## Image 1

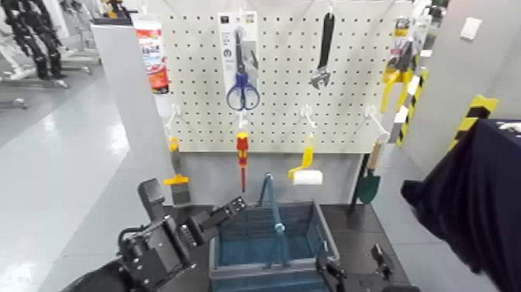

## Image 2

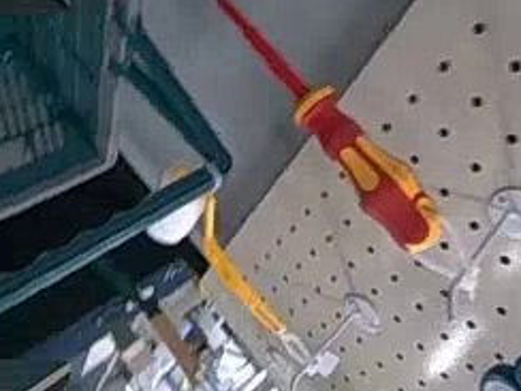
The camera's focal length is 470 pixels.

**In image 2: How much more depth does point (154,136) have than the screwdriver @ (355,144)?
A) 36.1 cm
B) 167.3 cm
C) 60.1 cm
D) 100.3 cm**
A

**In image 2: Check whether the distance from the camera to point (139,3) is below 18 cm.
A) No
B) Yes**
A

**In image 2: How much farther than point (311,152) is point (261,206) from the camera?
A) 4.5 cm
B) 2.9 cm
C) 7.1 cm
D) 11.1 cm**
C

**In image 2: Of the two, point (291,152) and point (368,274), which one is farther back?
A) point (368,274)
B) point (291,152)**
B

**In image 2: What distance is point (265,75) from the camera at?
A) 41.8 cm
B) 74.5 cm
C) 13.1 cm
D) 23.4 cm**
A

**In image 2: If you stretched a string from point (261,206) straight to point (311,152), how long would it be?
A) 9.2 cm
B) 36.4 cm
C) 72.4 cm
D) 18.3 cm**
A

